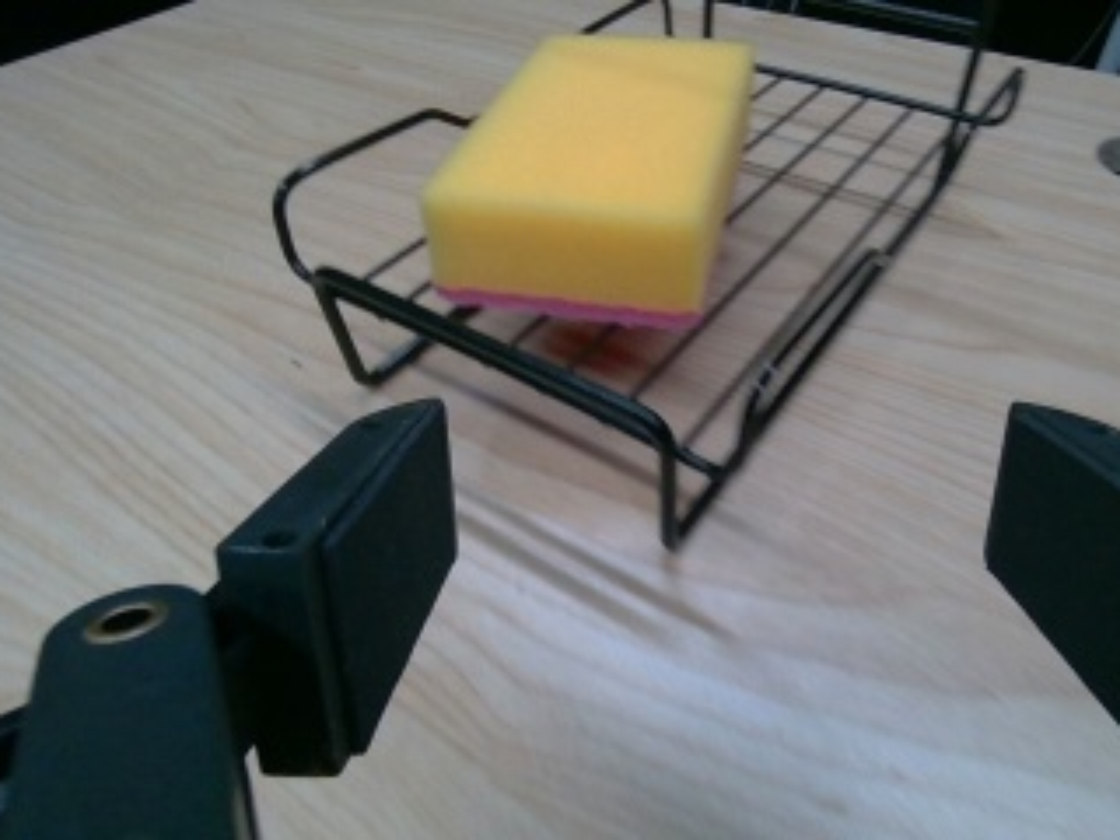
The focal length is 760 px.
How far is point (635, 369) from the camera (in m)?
0.229
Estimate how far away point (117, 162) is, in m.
0.332
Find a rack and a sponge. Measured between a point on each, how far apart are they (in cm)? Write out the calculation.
Rack: at (848, 166), depth: about 31.7 cm
Sponge: at (575, 194), depth: about 17.5 cm
Gap across the image: about 11.2 cm
Depth gap = 31.7 - 17.5 = 14.2 cm
Distance = sqrt(gap across the image^2 + depth gap^2) = sqrt(11.2^2 + 14.2^2) = 18.1 cm
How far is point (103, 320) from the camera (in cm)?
25.3
